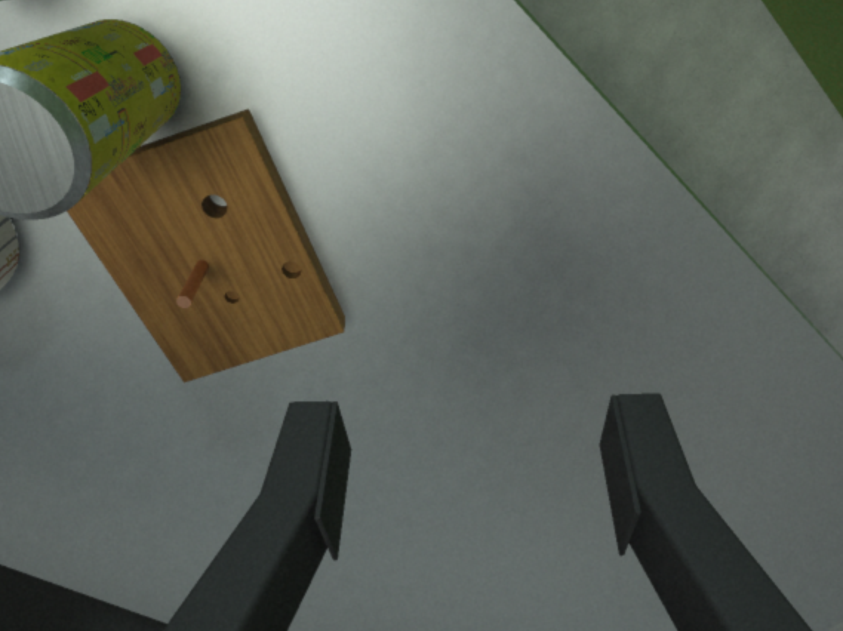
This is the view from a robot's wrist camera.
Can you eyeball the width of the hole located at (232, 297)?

0.008 m

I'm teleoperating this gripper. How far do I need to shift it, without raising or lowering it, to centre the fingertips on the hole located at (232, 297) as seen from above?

0.142 m

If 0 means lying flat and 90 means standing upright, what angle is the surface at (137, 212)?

0 degrees

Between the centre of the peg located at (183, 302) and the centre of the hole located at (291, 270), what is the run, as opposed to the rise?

0.050 m

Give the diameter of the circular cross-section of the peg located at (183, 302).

0.007 m

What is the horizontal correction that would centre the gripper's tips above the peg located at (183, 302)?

0.141 m

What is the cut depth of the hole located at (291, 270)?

0.008 m

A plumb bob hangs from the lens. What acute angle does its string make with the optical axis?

30 degrees

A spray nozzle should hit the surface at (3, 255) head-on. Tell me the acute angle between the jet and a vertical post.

90 degrees

